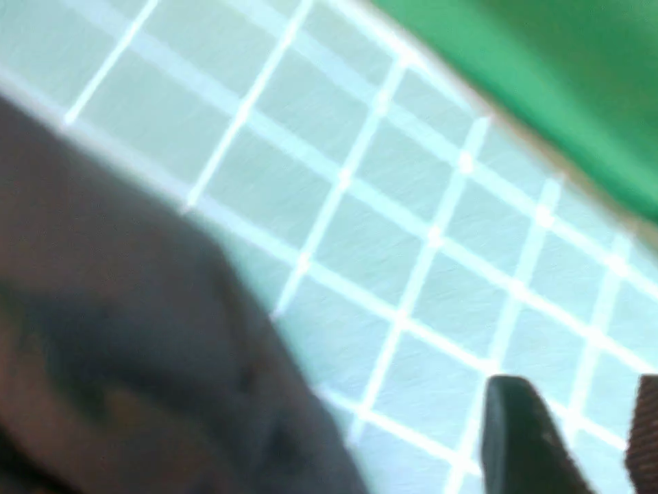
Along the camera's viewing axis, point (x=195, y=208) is 219 mm out.
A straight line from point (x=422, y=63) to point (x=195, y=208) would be 114 mm long.
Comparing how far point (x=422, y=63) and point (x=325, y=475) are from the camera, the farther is point (x=422, y=63).
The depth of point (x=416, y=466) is 222 mm.
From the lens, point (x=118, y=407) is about 195 mm away.
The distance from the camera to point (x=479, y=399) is 235 mm.
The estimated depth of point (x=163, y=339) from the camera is 206 mm.
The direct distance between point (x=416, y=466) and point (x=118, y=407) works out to 104 mm.
